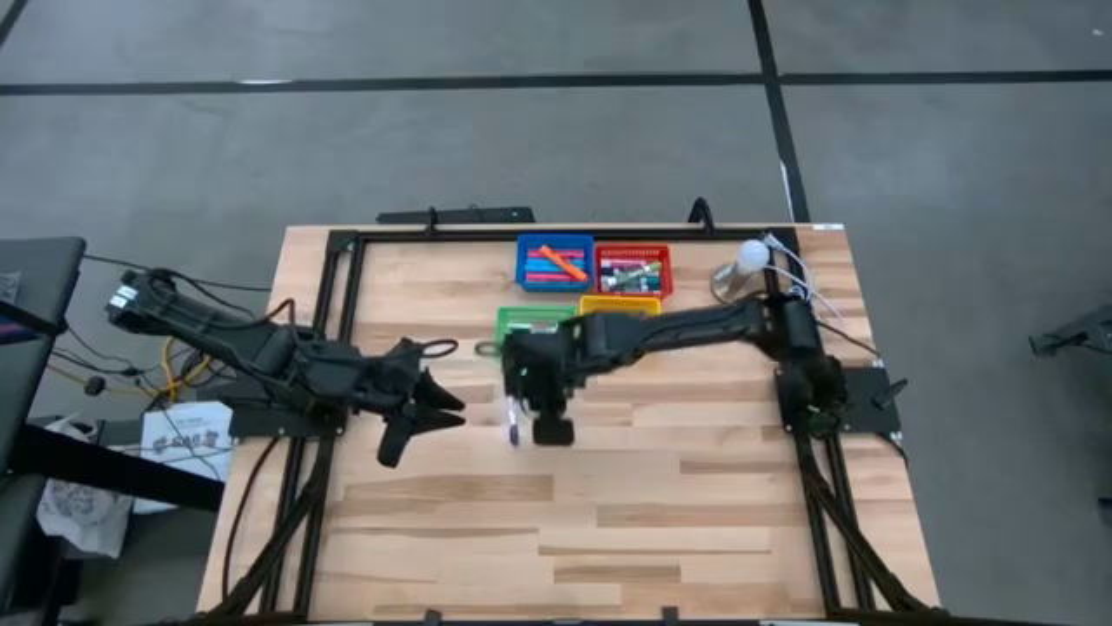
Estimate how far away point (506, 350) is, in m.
0.755
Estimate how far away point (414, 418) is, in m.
0.703
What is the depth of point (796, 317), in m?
0.705
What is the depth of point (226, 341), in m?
0.688
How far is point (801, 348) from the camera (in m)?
0.698
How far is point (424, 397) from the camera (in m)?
0.769
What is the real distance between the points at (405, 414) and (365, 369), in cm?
8.1
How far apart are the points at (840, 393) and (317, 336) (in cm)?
78.0
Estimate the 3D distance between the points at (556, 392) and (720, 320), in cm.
26.3
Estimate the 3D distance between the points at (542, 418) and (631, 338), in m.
0.200
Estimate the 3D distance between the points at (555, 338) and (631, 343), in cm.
10.3
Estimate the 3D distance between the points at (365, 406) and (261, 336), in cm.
15.4
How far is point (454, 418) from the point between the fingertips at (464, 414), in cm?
2.4
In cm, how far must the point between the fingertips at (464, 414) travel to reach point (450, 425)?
2.6
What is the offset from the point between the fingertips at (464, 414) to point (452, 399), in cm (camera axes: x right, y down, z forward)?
-1.7, -2.2, -0.1
